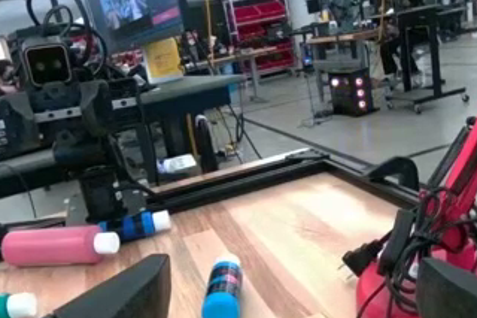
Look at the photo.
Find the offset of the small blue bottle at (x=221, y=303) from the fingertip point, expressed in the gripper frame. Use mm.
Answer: left by 36 mm, down by 186 mm, forward by 272 mm
